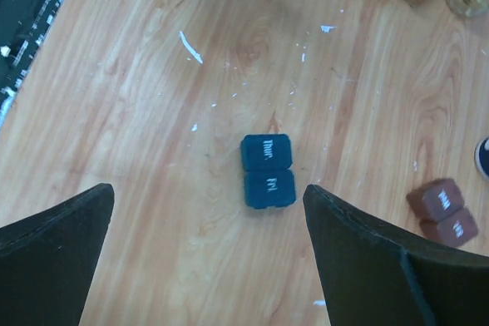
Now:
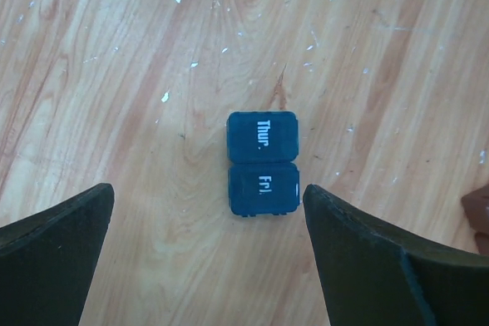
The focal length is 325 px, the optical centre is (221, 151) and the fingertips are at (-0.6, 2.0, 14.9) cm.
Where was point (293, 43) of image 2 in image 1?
[280, 90]
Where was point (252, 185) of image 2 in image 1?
[263, 185]
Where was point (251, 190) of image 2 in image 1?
[262, 189]
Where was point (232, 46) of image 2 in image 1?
[239, 92]
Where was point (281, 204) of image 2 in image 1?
[284, 198]
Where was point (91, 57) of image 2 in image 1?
[141, 100]
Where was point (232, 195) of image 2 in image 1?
[248, 194]
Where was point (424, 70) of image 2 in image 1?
[369, 107]
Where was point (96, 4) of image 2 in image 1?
[145, 64]
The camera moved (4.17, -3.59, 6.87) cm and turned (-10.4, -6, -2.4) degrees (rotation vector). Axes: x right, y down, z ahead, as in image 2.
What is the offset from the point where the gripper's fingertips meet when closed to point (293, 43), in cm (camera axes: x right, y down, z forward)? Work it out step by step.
Same point in image 1: (280, 90)
Lens distortion: small
Corrected for the turn = (280, 90) rotated by (10.4, 6, 2.4) degrees = (324, 27)
Shift in x = 324 − 293 = 31 px
Pixels from centre = 324 − 221 = 103 px
Depth = (focal length × move right − pixels from centre × move ahead) ÷ shift = (325 × 4.17 − 103 × 6.87) ÷ 31 = (1355.25 − 707.61) ÷ 31 = 647.64 ÷ 31 = 20.9 cm
Right of the camera = (x − centre x) × depth ÷ focal length = (293 − 221) × 20.9 ÷ 325 = 4.6 cm
Down from the camera = (y − centre y) × depth ÷ focal length = (43 − 151) × 20.9 ÷ 325 = -6.9 cm
From the fingertips = (right, down, depth) − fingertips = (4.6, -6.9, 20.9) − (-0.6, 2.0, 14.9) = (5.2, -8.9, 6.0) cm
Between the fingers? no
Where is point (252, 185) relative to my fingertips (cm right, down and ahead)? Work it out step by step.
Same point in image 1: (263, 185)
Lens distortion: small
Corrected for the turn = (263, 185) rotated by (10.4, 6, 2.4) degrees = (298, 128)
Shift in y = 128 − 185 = -57 px
Pixels from centre = 128 − 151 = -23 px
Depth = (focal length × move down − pixels from centre × move ahead) ÷ shift = (325 × (-3.59) − (-23) × 6.87) ÷ (-57) = (-1166.75 − (-158.01)) ÷ (-57) = -1008.74 ÷ (-57) = 17.7 cm
Right of the camera = (x − centre x) × depth ÷ focal length = (252 − 221) × 17.7 ÷ 325 = 1.7 cm
Down from the camera = (y − centre y) × depth ÷ focal length = (185 − 151) × 17.7 ÷ 325 = 1.9 cm
From the fingertips = (right, down, depth) − fingertips = (1.7, 1.9, 17.7) − (-0.6, 2.0, 14.9) = (2.3, -0.1, 2.8) cm
Between the fingers? no
